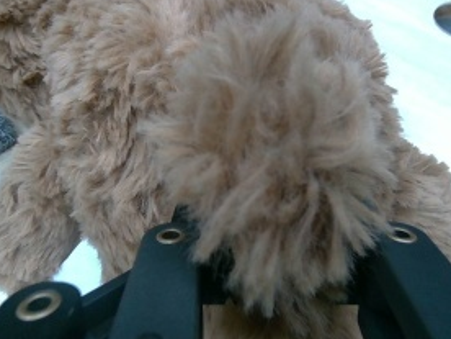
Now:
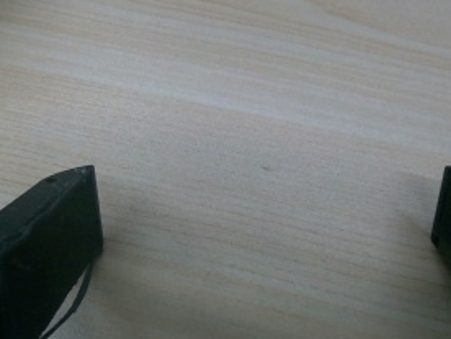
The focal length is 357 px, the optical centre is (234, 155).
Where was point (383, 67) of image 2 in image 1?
out of view
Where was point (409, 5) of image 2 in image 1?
out of view
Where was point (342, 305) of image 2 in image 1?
out of view
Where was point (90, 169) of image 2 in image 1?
on the gripper
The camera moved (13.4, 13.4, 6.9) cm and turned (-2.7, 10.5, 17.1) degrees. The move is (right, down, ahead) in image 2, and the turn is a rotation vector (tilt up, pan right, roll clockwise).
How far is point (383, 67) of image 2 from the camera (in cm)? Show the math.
Match in image 1: out of view, so can't triangulate
Estimated depth ≈ 12.6 cm
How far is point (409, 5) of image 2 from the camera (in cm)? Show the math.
Match in image 1: out of view, so can't triangulate
Estimated depth ≈ 14.0 cm
